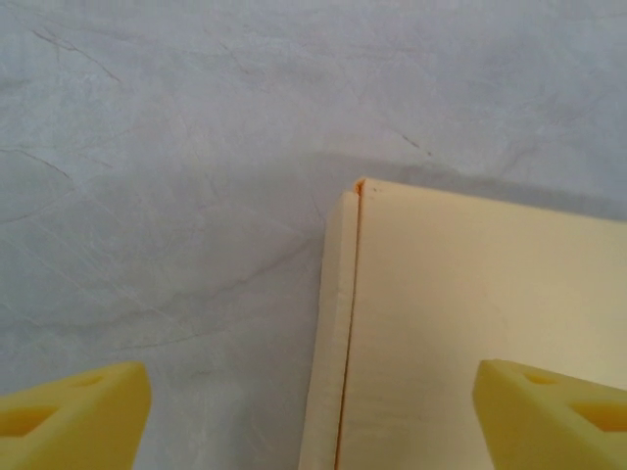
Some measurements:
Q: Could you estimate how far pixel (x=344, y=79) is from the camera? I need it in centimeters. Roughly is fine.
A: 20 centimeters
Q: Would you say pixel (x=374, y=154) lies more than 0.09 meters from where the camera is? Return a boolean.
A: true
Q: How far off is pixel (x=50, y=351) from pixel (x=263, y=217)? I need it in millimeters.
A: 99 millimeters
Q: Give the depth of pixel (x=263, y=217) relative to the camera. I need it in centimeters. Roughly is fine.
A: 17 centimeters
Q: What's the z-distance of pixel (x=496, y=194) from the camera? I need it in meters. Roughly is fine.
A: 0.19 meters
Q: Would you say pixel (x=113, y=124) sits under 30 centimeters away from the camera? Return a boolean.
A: true
